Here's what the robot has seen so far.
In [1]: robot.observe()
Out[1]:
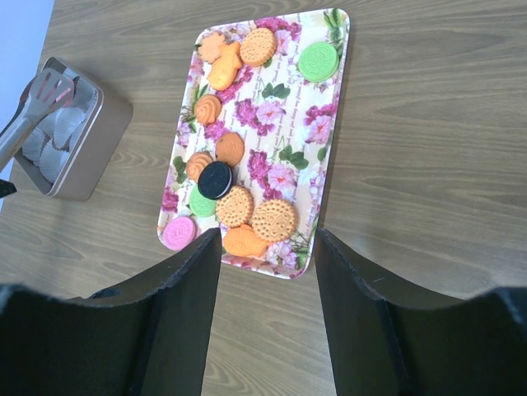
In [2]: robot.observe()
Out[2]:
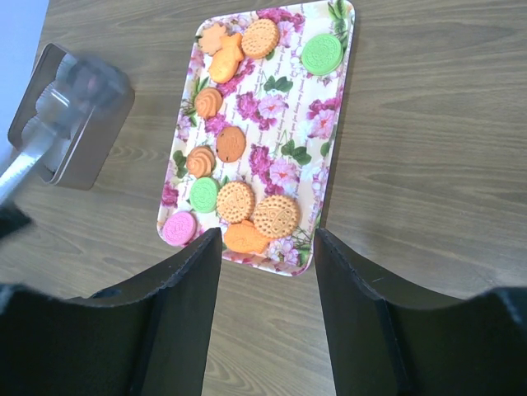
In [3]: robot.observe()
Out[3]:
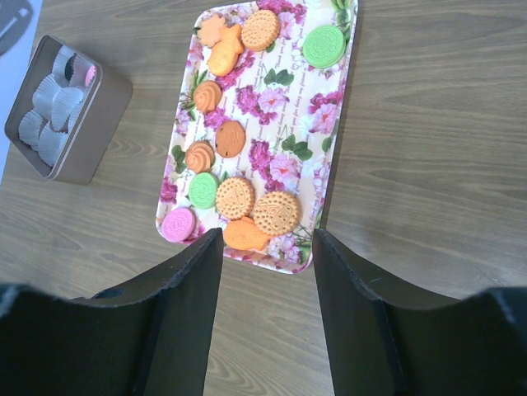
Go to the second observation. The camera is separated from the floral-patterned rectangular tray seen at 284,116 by 36.2 cm.
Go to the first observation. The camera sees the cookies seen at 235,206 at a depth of 37.0 cm.
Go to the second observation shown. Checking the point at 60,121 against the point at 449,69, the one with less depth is the point at 449,69.
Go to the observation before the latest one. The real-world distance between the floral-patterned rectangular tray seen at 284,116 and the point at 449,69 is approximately 16.5 cm.
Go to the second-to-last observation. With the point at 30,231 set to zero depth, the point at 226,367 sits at -21.6 cm.
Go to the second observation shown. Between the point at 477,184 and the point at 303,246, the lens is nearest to the point at 477,184.
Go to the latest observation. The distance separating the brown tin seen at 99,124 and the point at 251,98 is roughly 25.3 cm.
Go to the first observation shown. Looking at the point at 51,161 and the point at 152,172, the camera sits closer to the point at 152,172.
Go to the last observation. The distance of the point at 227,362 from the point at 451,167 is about 30.4 cm.
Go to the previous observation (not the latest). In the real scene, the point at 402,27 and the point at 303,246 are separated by 24.2 cm, point to point.
